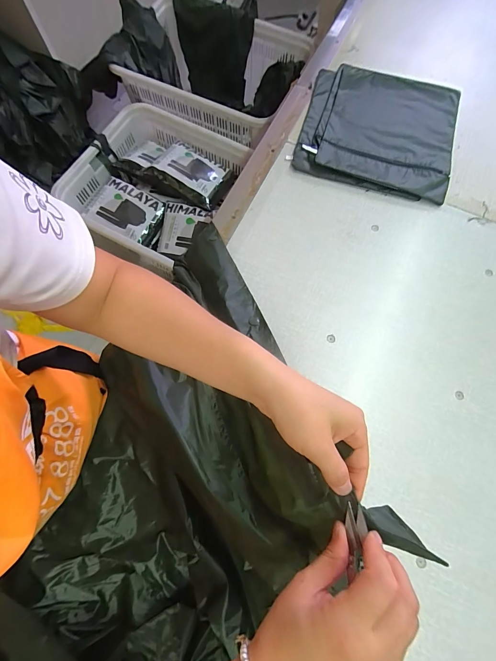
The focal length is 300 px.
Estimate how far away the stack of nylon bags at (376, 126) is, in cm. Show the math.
Edges: (302, 123), (452, 158)
Actual size ≈ 33.4 cm
Size in the image = √((452 - 302)² + (158 - 123)²) = 154 px
Depth = focal length · actual size / size in the image = 300 · 33.4 / 154 = 65.1 cm
